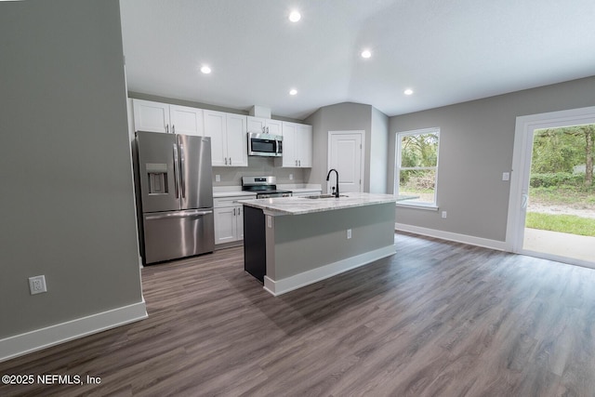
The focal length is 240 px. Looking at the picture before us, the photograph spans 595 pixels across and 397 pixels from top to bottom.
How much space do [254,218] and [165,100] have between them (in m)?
2.70

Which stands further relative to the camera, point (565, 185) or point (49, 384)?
point (565, 185)

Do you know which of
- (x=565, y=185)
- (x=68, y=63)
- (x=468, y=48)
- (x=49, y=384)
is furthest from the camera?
(x=565, y=185)

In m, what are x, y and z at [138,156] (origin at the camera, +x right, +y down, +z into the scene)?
(-2.12, -0.56, 3.21)

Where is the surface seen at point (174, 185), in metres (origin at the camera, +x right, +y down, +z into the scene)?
(-1.70, -0.18, 3.33)

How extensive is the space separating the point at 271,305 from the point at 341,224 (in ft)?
4.14

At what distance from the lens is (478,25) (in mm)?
2475

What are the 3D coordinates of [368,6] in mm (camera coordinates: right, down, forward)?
(711, -1914, 2416)

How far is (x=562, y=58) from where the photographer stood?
275 cm

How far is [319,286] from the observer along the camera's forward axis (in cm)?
262

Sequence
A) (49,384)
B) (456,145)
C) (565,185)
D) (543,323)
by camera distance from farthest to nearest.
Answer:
(456,145), (565,185), (543,323), (49,384)

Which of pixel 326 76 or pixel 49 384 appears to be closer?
pixel 49 384

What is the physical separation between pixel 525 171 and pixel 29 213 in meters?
5.61

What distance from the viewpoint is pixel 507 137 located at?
3762 millimetres

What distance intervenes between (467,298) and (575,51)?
2926 millimetres

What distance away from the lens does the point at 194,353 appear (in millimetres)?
1648

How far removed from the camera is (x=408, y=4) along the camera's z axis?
234 cm

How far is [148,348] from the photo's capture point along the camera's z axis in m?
1.70

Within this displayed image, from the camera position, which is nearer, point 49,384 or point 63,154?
point 49,384

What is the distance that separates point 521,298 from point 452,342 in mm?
1248

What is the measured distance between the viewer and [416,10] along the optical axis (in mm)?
2398

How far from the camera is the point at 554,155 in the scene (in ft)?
11.2

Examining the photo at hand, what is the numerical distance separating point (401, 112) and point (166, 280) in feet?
16.7
